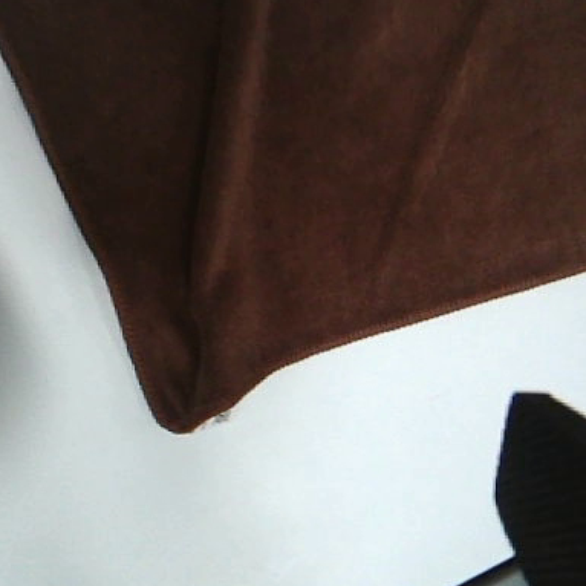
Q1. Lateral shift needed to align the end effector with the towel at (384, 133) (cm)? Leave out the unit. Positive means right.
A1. 7.3

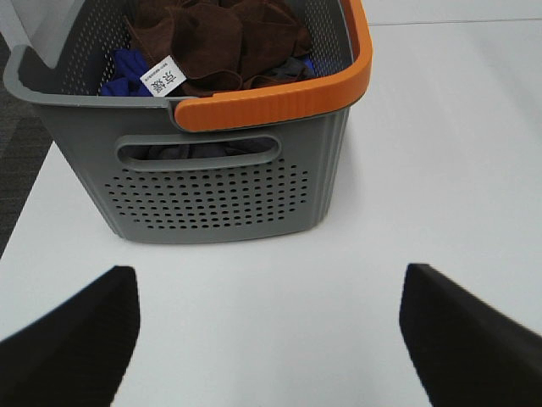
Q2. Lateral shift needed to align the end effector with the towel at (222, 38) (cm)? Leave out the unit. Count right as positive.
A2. -4.6

